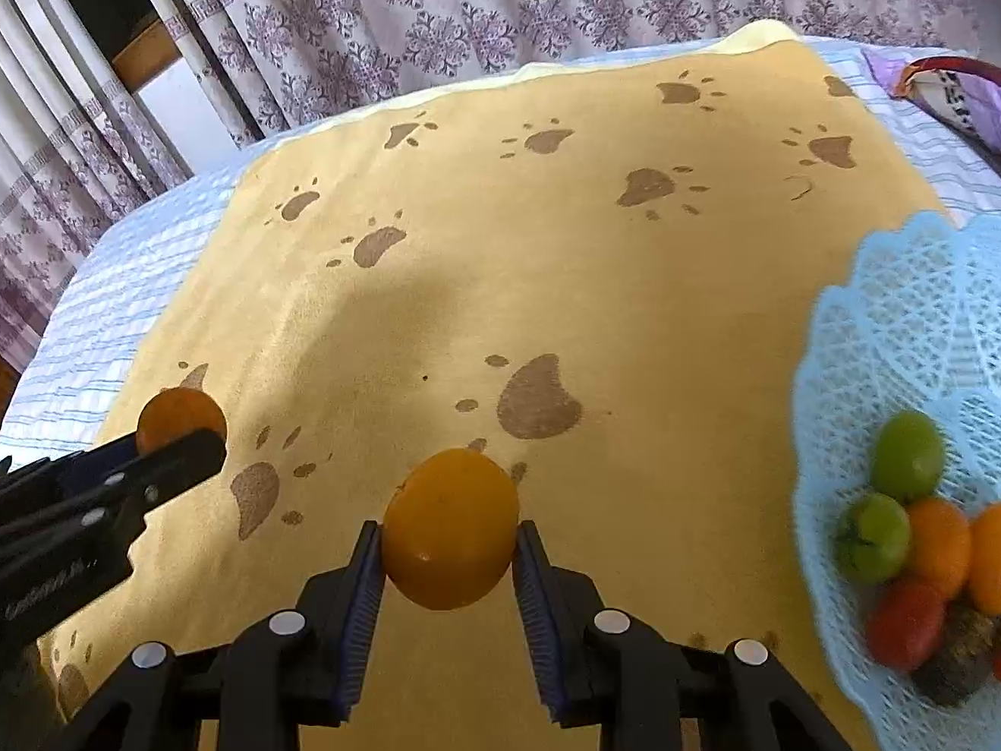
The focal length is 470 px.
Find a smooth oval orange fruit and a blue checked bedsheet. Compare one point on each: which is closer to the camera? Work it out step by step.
Smooth oval orange fruit: pixel (451, 519), depth ≈ 10.9 cm
Blue checked bedsheet: pixel (136, 269), depth ≈ 52.0 cm
Compare the depths: 10.9 < 52.0
Closer: smooth oval orange fruit
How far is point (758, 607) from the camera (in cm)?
12.2
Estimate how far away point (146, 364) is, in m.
0.349
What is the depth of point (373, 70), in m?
0.627
